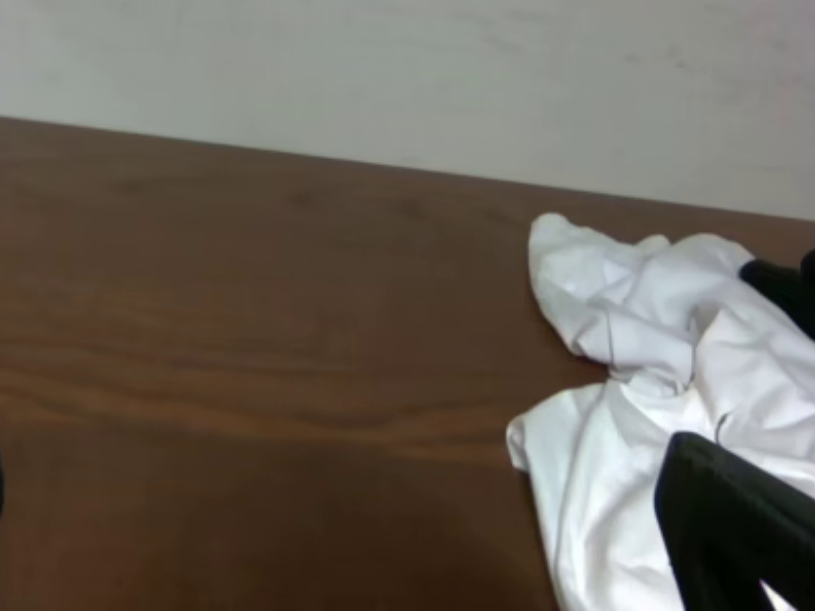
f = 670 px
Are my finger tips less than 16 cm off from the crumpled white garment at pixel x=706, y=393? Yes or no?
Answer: No.
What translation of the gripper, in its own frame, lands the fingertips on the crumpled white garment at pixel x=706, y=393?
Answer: 19.4 cm to the right; 14.5 cm down; 20.9 cm forward.
